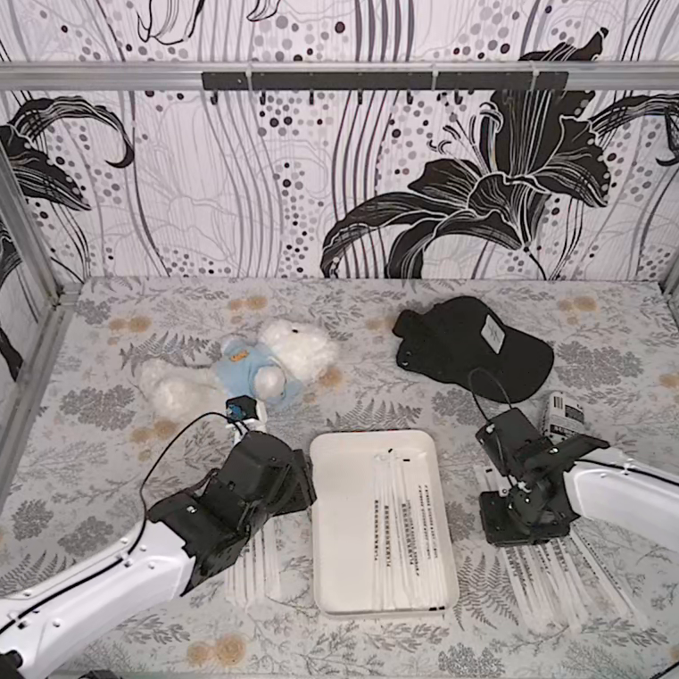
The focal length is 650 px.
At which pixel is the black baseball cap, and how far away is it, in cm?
(462, 342), 107.4 cm
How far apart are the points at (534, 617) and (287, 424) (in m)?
0.45
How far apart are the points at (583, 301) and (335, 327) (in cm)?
46.9
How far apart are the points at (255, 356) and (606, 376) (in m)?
0.59
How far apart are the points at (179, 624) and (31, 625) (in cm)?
42.7
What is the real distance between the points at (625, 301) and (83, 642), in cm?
108.3
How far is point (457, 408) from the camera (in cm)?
107.2
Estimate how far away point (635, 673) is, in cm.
80.8
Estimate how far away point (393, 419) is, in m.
1.06
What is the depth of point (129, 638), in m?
0.84
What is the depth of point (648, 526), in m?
0.57
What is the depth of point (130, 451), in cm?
101.9
